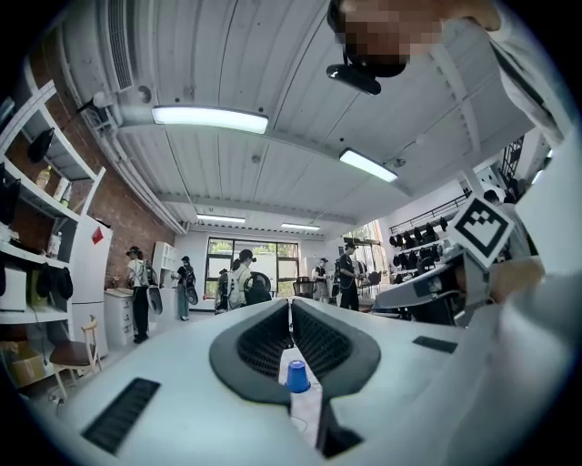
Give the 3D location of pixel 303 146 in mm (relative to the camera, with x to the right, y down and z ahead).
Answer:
(179, -1134, 1613)

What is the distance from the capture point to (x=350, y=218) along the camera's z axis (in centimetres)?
436.4

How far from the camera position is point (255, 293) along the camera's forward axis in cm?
101.8

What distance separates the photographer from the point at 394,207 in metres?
3.58

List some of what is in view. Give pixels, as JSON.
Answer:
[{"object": "blue cup", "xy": [297, 375]}]

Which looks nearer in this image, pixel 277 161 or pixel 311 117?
pixel 311 117

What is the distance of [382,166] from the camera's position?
172.7 cm

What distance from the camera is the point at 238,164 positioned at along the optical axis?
2.11m

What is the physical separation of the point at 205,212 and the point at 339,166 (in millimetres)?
3557

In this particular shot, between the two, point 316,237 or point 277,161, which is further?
point 316,237

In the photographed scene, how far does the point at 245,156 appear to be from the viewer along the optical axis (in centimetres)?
195.7

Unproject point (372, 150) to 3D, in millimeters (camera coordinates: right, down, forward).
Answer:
(1337, -1338, 1838)

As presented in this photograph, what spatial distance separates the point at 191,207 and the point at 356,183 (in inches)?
159.66

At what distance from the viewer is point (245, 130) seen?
1.20 metres

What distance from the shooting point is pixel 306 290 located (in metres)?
3.14

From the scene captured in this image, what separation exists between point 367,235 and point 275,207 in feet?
14.15

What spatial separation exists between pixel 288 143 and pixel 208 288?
463.2cm

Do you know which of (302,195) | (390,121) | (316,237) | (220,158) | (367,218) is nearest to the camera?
(390,121)
